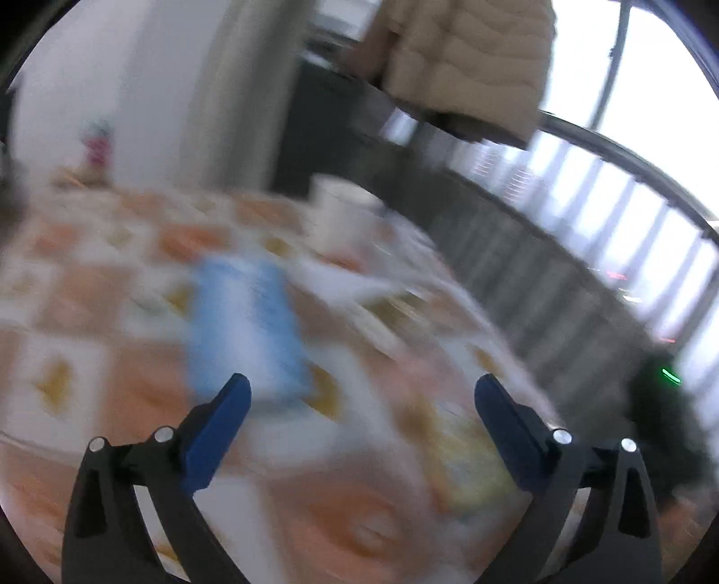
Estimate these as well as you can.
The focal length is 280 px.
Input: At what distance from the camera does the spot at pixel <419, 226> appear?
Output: 152.4 cm.
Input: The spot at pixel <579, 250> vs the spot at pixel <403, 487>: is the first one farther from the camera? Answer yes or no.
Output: Yes.
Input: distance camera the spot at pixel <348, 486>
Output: 14.7 cm.
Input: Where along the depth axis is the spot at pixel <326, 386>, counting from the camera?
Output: 20.3 cm.
